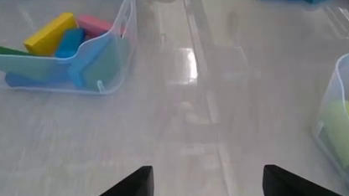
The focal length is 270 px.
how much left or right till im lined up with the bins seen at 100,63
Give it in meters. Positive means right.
-0.09
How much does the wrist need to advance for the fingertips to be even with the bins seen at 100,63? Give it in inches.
8
